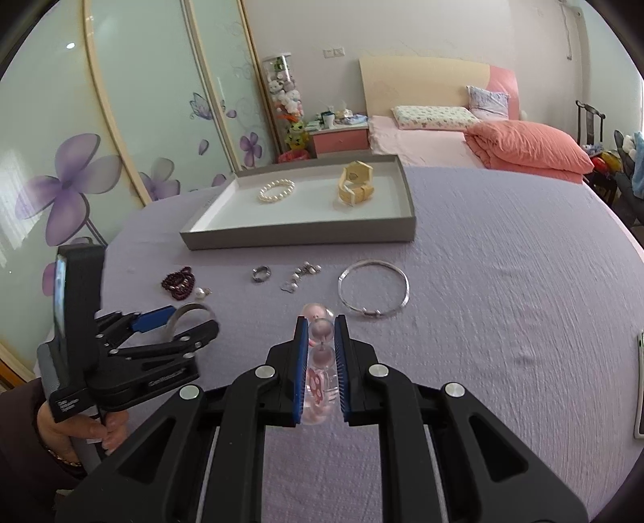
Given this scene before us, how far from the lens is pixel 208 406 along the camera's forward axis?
0.065 meters

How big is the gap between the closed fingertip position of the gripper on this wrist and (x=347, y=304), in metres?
0.099

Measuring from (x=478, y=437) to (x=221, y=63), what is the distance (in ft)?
6.473

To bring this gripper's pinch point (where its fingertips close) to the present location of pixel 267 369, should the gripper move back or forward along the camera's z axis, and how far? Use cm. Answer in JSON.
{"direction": "back", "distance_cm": 5.2}

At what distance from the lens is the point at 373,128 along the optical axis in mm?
1635

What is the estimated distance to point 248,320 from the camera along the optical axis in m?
0.238

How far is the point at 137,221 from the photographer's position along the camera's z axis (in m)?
0.519

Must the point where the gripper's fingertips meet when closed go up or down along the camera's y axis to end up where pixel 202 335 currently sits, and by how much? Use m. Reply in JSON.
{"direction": "down", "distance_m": 0.027}

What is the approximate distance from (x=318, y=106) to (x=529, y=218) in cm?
215.2

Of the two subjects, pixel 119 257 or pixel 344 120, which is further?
pixel 344 120

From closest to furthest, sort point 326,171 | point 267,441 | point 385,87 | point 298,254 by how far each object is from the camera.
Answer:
point 267,441
point 298,254
point 326,171
point 385,87

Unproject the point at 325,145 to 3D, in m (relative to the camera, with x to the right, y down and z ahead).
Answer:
(0.033, -0.941, 1.865)

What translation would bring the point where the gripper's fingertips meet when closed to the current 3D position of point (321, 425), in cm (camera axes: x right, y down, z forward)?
(-0.1, 8.4, 2.5)

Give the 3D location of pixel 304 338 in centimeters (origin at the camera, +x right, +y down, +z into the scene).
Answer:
(-0.7, 3.2, 10.0)

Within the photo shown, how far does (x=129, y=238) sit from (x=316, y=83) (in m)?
2.051

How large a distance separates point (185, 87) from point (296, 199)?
126.8 centimetres

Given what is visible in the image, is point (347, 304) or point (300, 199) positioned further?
point (300, 199)

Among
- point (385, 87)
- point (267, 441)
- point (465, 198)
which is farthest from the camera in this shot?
point (385, 87)

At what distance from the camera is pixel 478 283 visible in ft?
0.709

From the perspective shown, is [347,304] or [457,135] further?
[457,135]

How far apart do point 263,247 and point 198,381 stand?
0.187 metres

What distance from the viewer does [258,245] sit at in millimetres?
317

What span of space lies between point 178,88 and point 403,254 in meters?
1.426

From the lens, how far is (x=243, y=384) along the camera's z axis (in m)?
0.070

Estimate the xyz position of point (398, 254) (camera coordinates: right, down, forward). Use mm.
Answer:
(86, -8, 267)

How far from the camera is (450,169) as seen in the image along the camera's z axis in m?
0.402

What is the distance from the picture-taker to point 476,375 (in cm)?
15.3
